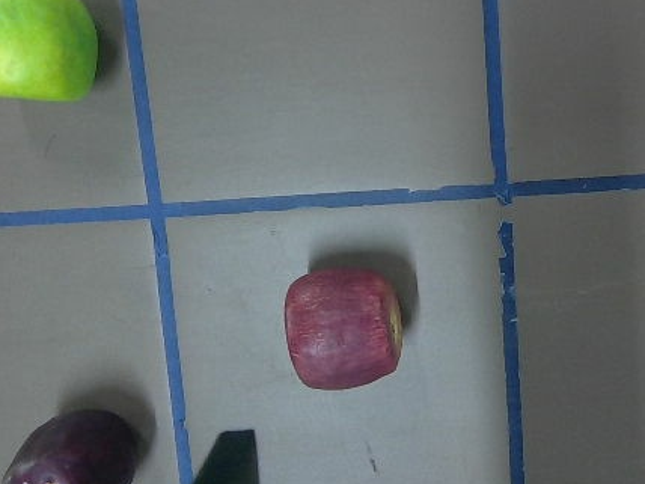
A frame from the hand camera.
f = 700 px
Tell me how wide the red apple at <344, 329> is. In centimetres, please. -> 7.4 centimetres
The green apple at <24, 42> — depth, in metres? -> 0.410 metres
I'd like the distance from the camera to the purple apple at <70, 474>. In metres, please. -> 0.440 metres
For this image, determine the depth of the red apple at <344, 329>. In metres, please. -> 0.423 metres
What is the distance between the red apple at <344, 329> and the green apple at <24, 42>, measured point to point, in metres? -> 0.253 metres
